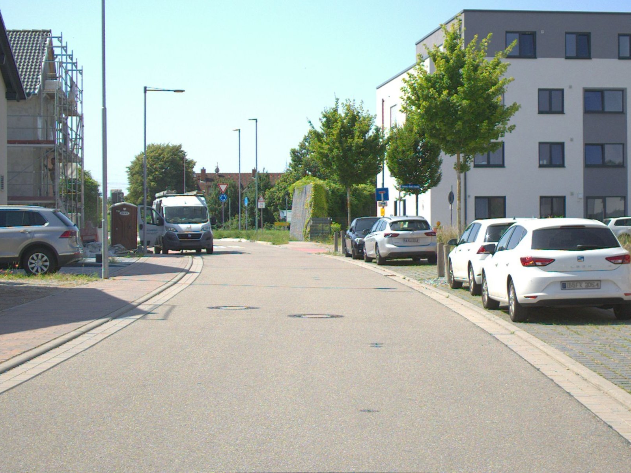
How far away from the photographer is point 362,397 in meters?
11.4

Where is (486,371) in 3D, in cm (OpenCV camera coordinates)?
(171, 134, 1349)

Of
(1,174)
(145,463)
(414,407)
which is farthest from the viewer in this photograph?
(1,174)

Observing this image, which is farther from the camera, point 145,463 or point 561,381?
point 561,381

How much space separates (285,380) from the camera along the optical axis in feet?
41.1

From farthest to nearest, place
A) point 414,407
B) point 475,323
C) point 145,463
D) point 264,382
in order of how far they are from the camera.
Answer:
point 475,323 → point 264,382 → point 414,407 → point 145,463

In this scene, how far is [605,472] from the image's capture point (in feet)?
26.7

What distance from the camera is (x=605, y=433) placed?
32.0 feet

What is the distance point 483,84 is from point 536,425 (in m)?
20.5

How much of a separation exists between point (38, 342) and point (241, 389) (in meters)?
4.28

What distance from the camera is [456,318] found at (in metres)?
20.2

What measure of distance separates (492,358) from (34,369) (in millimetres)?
4938

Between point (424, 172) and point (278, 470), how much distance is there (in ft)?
177

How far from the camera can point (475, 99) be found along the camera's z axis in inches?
1182

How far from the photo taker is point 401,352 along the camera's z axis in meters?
15.3

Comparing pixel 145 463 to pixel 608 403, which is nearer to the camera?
pixel 145 463

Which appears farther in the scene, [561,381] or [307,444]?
[561,381]

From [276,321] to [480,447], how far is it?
10353mm

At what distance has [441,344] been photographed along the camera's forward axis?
52.9 feet

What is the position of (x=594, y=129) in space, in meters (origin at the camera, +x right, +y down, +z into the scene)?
(14.87, -5.63, 71.77)

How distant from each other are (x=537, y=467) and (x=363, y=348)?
23.4 ft

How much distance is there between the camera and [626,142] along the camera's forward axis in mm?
72075

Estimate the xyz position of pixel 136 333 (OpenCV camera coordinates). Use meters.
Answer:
(-2.24, 1.21, 16.92)
